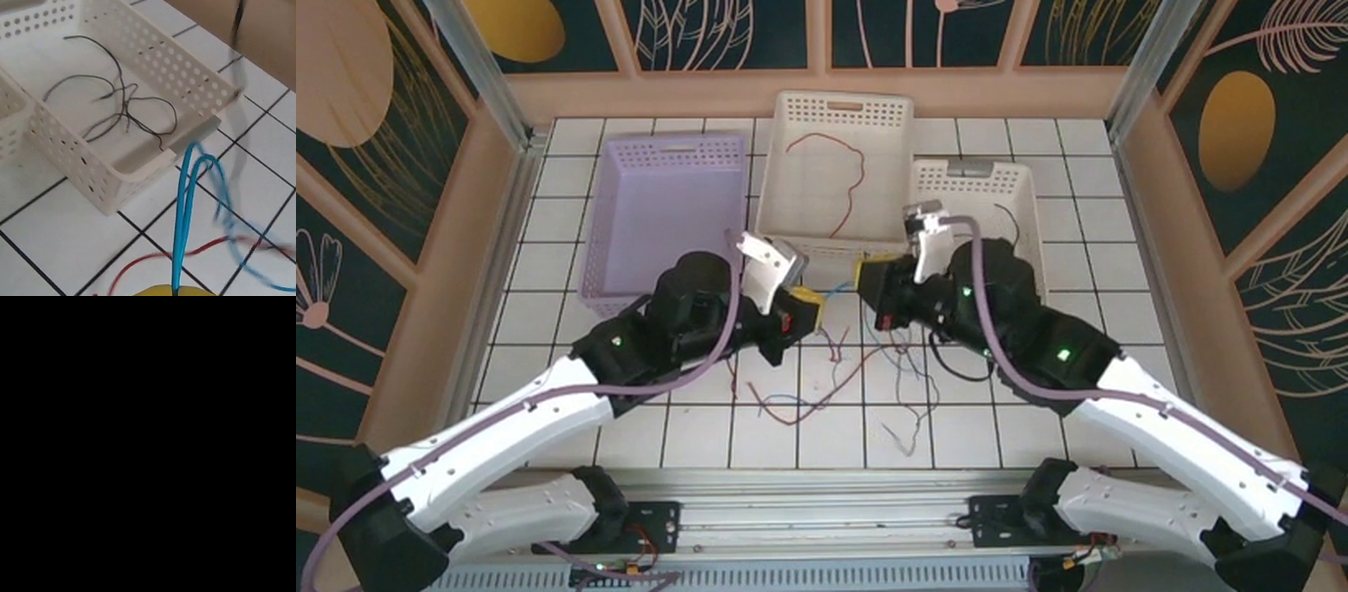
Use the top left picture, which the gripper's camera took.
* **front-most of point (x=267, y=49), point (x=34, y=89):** point (x=34, y=89)
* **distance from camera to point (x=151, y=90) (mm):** 539
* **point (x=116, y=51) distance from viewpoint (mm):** 562
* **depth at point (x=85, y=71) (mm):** 530
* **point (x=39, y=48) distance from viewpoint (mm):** 534
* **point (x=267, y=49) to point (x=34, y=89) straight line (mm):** 431
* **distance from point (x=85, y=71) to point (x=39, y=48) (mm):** 70
